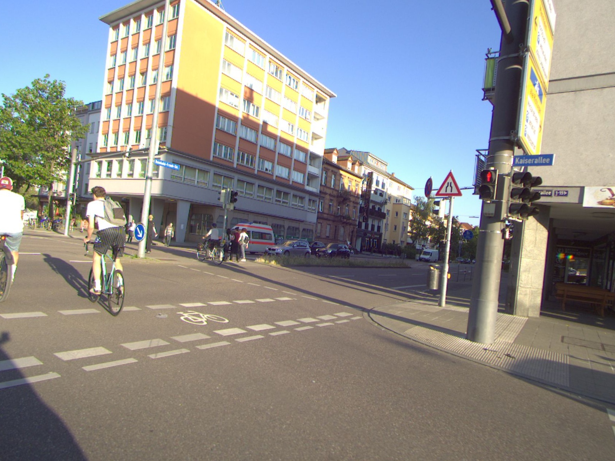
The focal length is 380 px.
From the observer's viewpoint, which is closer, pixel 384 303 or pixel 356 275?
pixel 384 303

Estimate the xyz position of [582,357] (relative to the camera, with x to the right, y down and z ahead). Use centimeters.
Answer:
(494, 219, 673)

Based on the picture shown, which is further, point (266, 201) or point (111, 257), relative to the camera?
point (266, 201)

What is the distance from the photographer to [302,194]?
5225 centimetres

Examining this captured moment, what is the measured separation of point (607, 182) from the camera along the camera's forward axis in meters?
9.45

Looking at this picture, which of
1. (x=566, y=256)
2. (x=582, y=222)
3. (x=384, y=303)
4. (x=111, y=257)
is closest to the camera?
(x=111, y=257)

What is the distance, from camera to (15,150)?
117 feet

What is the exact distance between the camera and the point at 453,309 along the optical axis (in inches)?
436

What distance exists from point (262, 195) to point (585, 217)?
36.8 metres

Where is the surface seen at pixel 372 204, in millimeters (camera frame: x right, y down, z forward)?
(12237, -4689, 71517)

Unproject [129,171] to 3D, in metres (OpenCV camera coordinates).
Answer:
(-17.93, -5.66, 38.55)

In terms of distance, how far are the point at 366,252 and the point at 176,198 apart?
4053 centimetres

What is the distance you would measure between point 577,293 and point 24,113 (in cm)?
5557

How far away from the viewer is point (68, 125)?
40.0 metres

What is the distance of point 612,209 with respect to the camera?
1013 cm

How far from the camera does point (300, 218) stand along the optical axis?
5205 centimetres

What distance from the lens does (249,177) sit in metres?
43.6

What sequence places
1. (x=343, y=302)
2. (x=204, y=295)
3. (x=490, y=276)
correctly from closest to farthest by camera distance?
1. (x=490, y=276)
2. (x=204, y=295)
3. (x=343, y=302)

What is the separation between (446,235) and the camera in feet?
254

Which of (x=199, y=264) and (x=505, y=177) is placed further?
(x=199, y=264)

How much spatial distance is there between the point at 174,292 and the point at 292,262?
12.5 meters

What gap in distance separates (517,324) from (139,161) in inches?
1433

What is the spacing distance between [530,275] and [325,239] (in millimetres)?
48335
